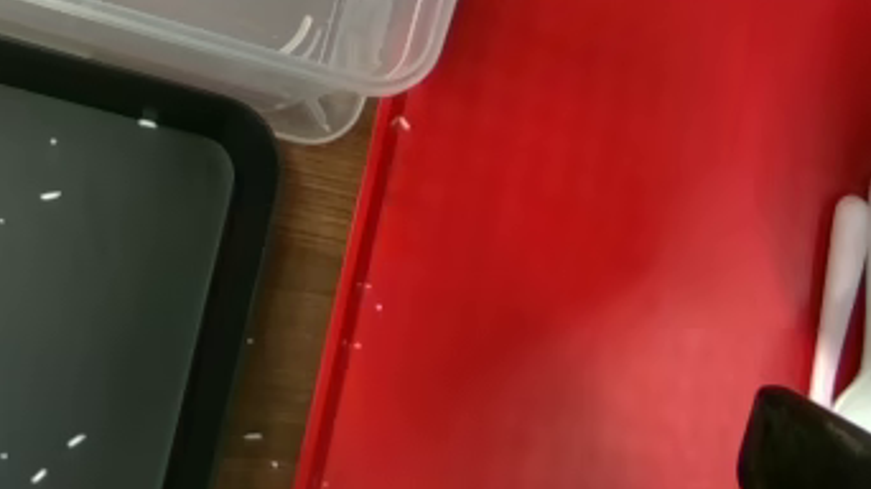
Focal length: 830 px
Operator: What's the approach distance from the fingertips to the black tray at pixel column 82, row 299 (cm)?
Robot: approximately 17.5 centimetres
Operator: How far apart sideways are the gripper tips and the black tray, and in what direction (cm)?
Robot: 9.7 centimetres left
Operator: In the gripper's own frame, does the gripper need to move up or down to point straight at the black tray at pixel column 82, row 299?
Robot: down
